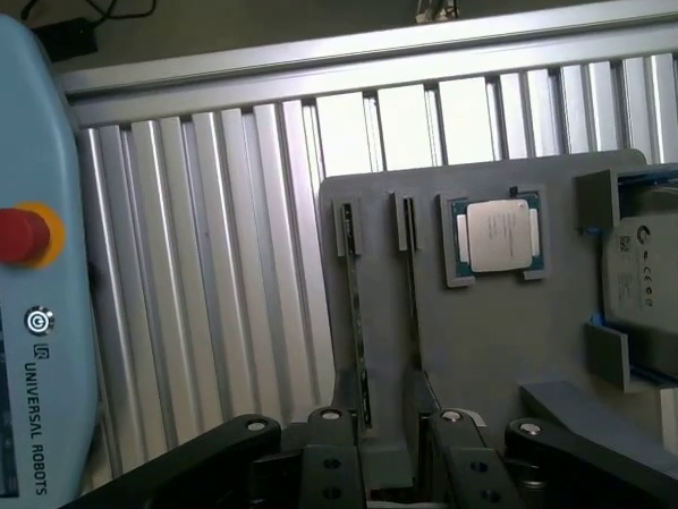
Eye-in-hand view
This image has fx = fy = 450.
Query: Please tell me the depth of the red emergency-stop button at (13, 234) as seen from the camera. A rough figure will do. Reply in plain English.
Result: Depth: 24 centimeters.
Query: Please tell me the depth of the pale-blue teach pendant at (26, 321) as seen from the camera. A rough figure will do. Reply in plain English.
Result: Depth: 26 centimeters.
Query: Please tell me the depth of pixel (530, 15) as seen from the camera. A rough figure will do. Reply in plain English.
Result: Depth: 29 centimeters.
